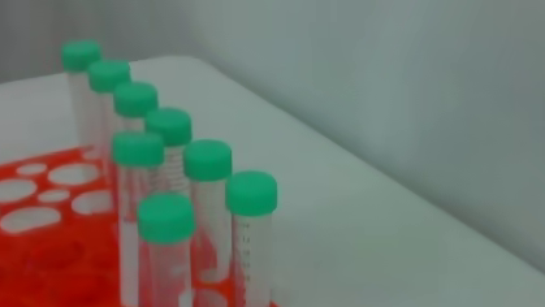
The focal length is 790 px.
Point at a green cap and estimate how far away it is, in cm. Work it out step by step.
Location: (164, 215)
Opposite edges: (138, 219), (194, 219)
Apparent size = 194 - 138 = 56 px
Physical size: about 1.9 cm
Depth = focal length * physical size / apparent size = 790 * 1.9 / 56 = 26.8 cm
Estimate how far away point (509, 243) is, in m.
0.491
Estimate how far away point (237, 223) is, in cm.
31.5
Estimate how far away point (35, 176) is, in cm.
43.6
